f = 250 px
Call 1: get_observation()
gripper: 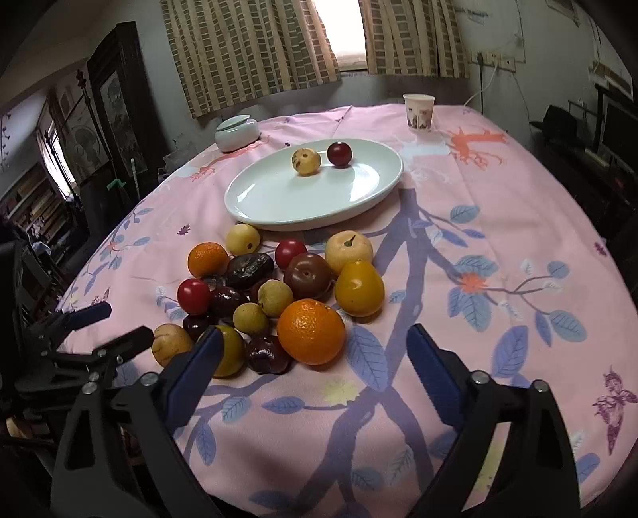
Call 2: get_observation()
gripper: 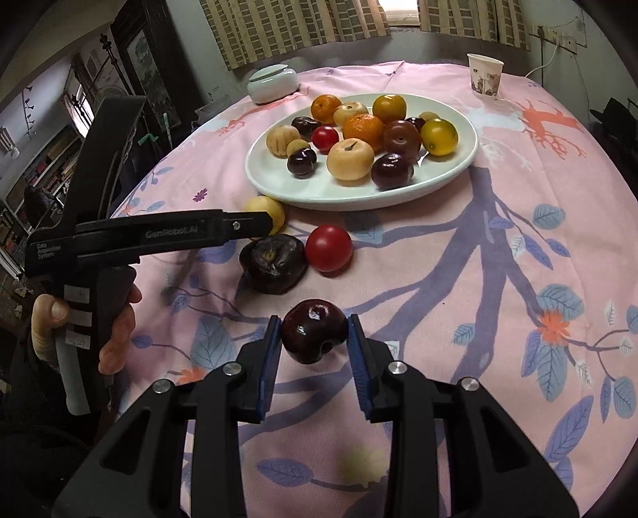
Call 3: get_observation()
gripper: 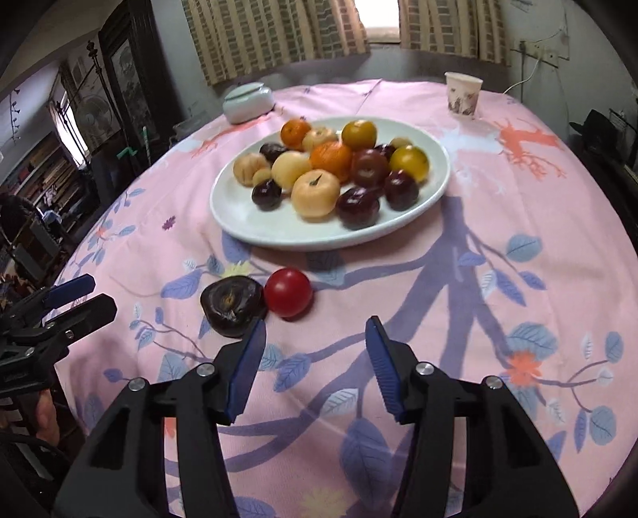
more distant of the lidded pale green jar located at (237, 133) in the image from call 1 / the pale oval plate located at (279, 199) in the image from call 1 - the lidded pale green jar
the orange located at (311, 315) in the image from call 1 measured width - 2 inches
